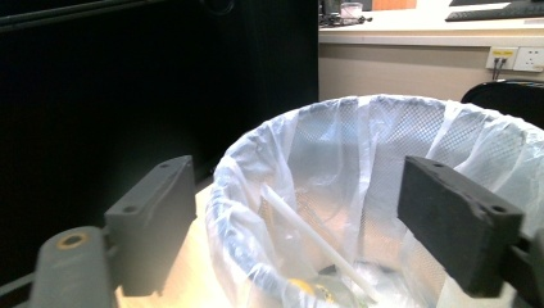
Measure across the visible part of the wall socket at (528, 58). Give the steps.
True size ≈ 8.3 cm
Edges: (528, 48), (528, 71)
Apparent size = 71 − 48 = 23 px
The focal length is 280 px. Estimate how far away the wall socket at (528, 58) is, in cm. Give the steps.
Distance from the camera = focal length × true size / apparent size = 280 × 8.3 / 23 = 101.0 cm
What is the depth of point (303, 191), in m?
0.328
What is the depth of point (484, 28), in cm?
109.7
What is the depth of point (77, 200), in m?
1.179
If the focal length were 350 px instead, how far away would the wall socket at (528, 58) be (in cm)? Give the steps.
Distance from the camera = focal length × true size / apparent size = 350 × 8.3 / 23 = 126.3 cm
